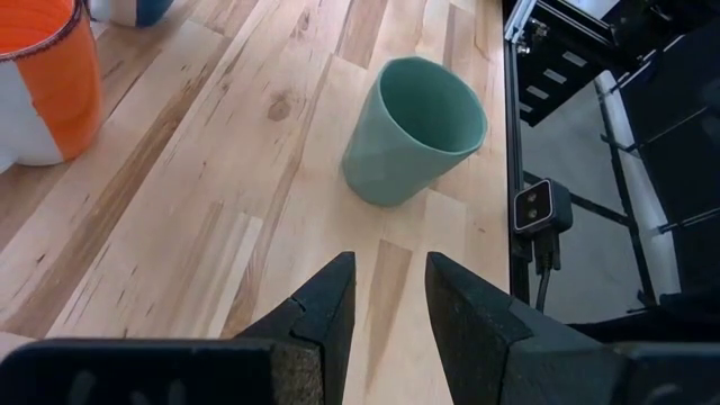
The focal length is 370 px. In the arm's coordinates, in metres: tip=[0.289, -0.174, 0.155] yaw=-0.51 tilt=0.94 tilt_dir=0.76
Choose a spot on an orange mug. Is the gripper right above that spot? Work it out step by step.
Orange mug: pixel (48, 52)
Spot straight below the gripper: (284, 352)
Offset right in the image ≈ -0.145 m
Offset up in the image ≈ 0.111 m
Image right, in the arm's axes = (cos(yaw), sin(yaw)) = (cos(-0.51), sin(-0.51)) = (0.873, -0.488)
Image up, in the arm's axes = (-sin(yaw), cos(yaw)) = (0.488, 0.873)
Move = offset right × image right + offset up × image up = -0.145 × (0.873, -0.488) + 0.111 × (0.488, 0.873) = (-0.072, 0.168) m
Goal = tip + move = (0.289, -0.174) + (-0.072, 0.168) = (0.217, -0.006) m
Length of the move = √((-0.072)² + 0.168²) = 0.183 m
Lined up (within 0.02 m)? 0.183 ≥ 0.02, so no
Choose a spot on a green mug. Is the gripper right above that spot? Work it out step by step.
Green mug: pixel (421, 128)
Spot straight below the gripper: (284, 352)
Offset right in the image ≈ 0.091 m
Offset up in the image ≈ 0.184 m
Image right, in the arm's axes = (cos(yaw), sin(yaw)) = (cos(-0.51), sin(-0.51)) = (0.873, -0.488)
Image up, in the arm's axes = (-sin(yaw), cos(yaw)) = (0.488, 0.873)
Move = offset right × image right + offset up × image up = 0.091 × (0.873, -0.488) + 0.184 × (0.488, 0.873) = (0.169, 0.116) m
Goal = tip + move = (0.289, -0.174) + (0.169, 0.116) = (0.458, -0.058) m
Length of the move = √(0.169² + 0.116²) = 0.205 m
Lined up (within 0.02 m)? 0.205 ≥ 0.02, so no
